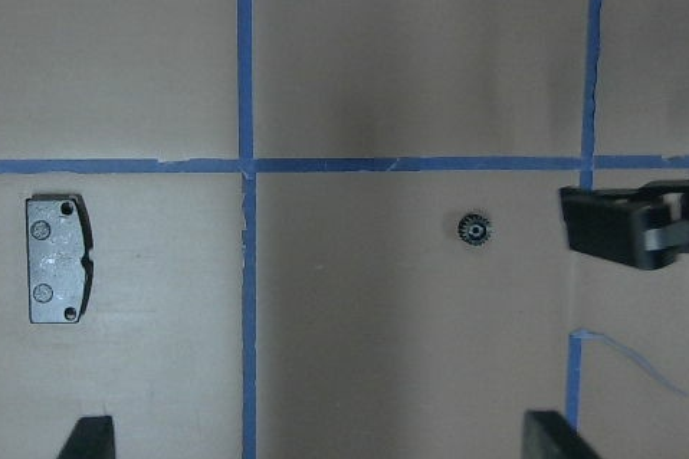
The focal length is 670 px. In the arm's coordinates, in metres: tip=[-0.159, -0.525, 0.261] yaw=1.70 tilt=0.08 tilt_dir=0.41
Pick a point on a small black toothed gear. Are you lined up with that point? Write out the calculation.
Small black toothed gear: at (475, 228)
Spot straight below the gripper: (273, 202)
Offset right in the image ~ 0.129 m
Offset up in the image ~ -0.019 m
Image right, in the arm's axes = (cos(yaw), sin(yaw)) = (cos(1.70), sin(1.70)) = (-0.129, 0.992)
Image up, in the arm's axes = (-sin(yaw), cos(yaw)) = (-0.992, -0.129)
Move = offset right * image right + offset up * image up = 0.129 * (-0.129, 0.992) + (-0.019) * (-0.992, -0.129) = (0.002, 0.130) m
Goal = tip + move = (-0.159, -0.525) + (0.002, 0.130) = (-0.157, -0.395) m
Distance to move = sqrt(0.002**2 + 0.130**2) = 0.130 m
Lined up (within 0.02 m)? 0.130 >= 0.02, so no
